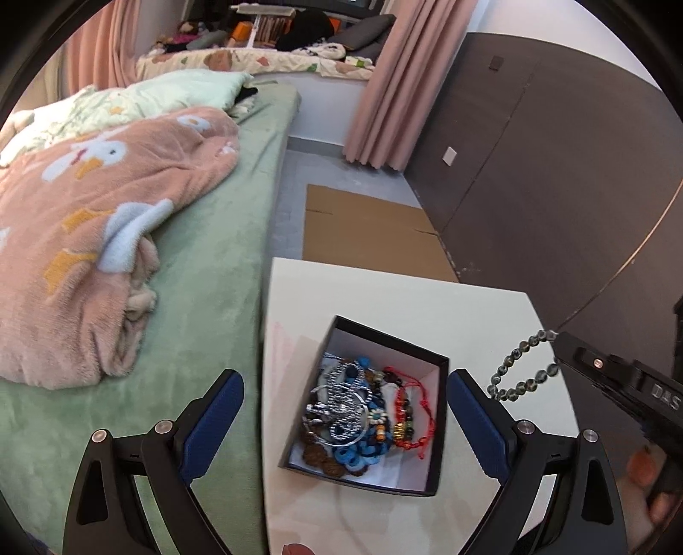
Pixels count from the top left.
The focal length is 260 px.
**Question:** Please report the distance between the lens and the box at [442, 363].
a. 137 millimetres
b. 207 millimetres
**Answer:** b

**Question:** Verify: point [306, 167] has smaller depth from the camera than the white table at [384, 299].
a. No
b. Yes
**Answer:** a

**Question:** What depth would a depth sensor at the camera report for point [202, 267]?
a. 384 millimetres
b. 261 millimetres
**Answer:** b

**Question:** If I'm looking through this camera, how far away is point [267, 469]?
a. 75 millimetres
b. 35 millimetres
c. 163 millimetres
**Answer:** c

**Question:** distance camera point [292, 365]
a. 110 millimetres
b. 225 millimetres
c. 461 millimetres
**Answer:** b

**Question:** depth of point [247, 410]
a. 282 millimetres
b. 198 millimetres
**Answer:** b

